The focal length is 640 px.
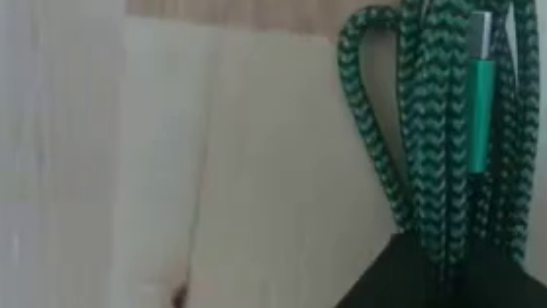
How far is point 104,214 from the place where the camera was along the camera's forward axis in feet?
0.357

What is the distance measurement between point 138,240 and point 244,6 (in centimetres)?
4.1

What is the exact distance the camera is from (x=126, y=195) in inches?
4.24

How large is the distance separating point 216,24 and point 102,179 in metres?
0.031

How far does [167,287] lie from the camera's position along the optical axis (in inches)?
4.29

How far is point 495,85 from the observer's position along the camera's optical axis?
0.092 m

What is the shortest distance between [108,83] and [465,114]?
5.6 cm

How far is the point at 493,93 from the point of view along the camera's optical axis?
91 mm

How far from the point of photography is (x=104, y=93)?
0.347 feet

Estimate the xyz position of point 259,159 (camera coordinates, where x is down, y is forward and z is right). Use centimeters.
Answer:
(0.1, 10.3, -0.2)

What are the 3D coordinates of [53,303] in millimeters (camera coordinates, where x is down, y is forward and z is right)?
(25, 113, -36)

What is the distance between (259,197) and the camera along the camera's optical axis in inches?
4.11

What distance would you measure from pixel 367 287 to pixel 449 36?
0.037m

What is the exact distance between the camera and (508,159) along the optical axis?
0.304ft
